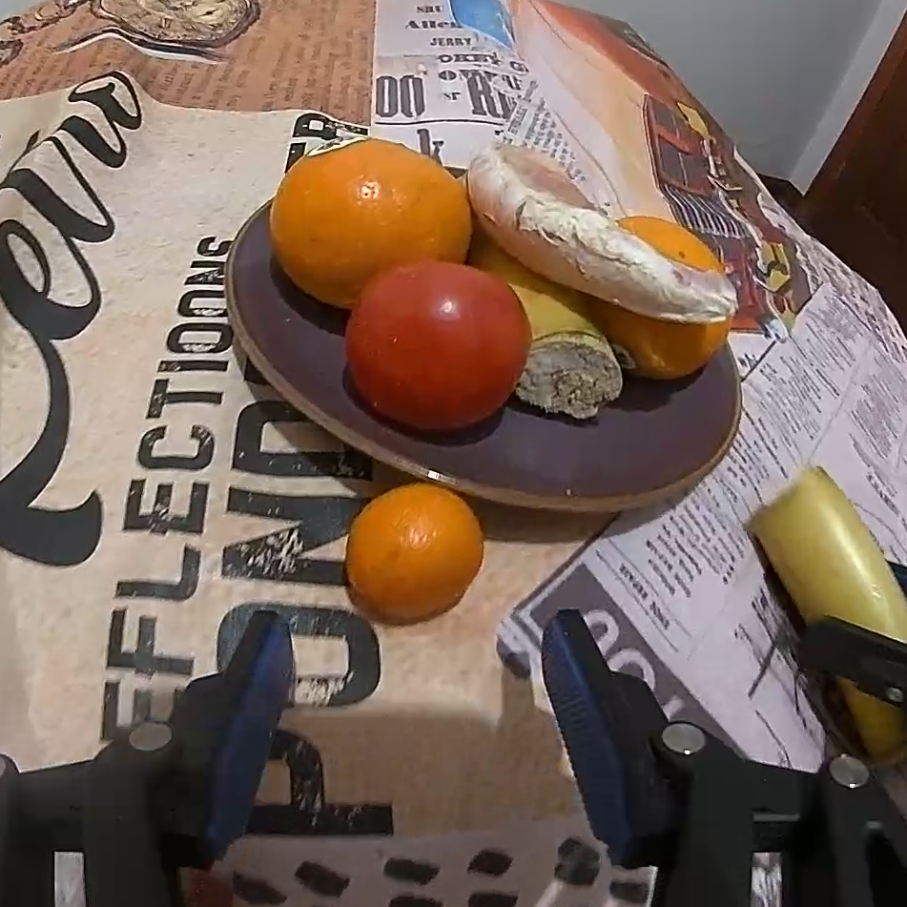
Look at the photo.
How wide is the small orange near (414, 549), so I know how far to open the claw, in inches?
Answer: Just about 1.3 inches.
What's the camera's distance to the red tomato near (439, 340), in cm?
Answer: Somewhere near 14.1 centimetres.
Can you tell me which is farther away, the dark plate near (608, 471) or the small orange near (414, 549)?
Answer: The dark plate, I'd say.
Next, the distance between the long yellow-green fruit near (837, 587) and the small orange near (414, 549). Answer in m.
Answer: Roughly 0.138 metres.
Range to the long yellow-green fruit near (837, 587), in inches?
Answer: Maybe 5.9 inches.
